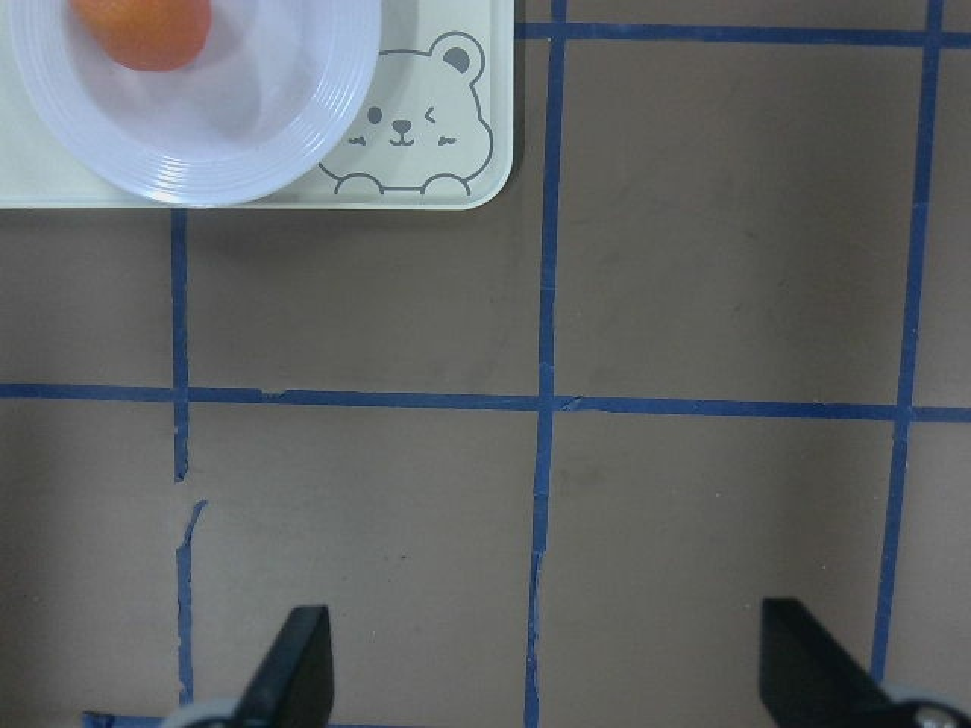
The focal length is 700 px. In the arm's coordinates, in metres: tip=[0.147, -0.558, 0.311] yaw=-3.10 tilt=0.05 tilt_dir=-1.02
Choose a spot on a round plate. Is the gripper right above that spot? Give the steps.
Round plate: at (223, 129)
Where the gripper would land: (521, 429)
Error right in the image ≈ -0.189 m
Error up in the image ≈ 0.199 m
Image right, in the arm's axes = (cos(yaw), sin(yaw)) = (cos(-3.10), sin(-3.10)) = (-0.999, -0.042)
Image up, in the arm's axes = (-sin(yaw), cos(yaw)) = (0.042, -0.999)
Move = error right × image right + error up × image up = -0.189 × (-0.999, -0.042) + 0.199 × (0.042, -0.999) = (0.197, -0.191) m
New position = tip + move = (0.147, -0.558) + (0.197, -0.191) = (0.344, -0.749) m
Distance to move = √(0.197² + (-0.191)²) = 0.274 m
Lined up (within 0.02 m)? 0.274 ≥ 0.02, so no
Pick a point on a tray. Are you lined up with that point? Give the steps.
Tray: at (430, 140)
Where the gripper would land: (521, 429)
Error right in the image ≈ -0.056 m
Error up in the image ≈ 0.190 m
Image right, in the arm's axes = (cos(yaw), sin(yaw)) = (cos(-3.10), sin(-3.10)) = (-0.999, -0.042)
Image up, in the arm's axes = (-sin(yaw), cos(yaw)) = (0.042, -0.999)
Move = error right × image right + error up × image up = -0.056 × (-0.999, -0.042) + 0.190 × (0.042, -0.999) = (0.064, -0.187) m
New position = tip + move = (0.147, -0.558) + (0.064, -0.187) = (0.211, -0.745) m
Distance to move = √(0.064² + (-0.187)²) = 0.198 m
Lined up (within 0.02 m)? 0.198 ≥ 0.02, so no
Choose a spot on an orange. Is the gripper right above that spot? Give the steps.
Orange: at (146, 34)
Where the gripper would land: (521, 429)
Error right in the image ≈ -0.207 m
Error up in the image ≈ 0.236 m
Image right, in the arm's axes = (cos(yaw), sin(yaw)) = (cos(-3.10), sin(-3.10)) = (-0.999, -0.042)
Image up, in the arm's axes = (-sin(yaw), cos(yaw)) = (0.042, -0.999)
Move = error right × image right + error up × image up = -0.207 × (-0.999, -0.042) + 0.236 × (0.042, -0.999) = (0.217, -0.227) m
New position = tip + move = (0.147, -0.558) + (0.217, -0.227) = (0.364, -0.785) m
Distance to move = √(0.217² + (-0.227)²) = 0.314 m
Lined up (within 0.02 m)? 0.314 ≥ 0.02, so no
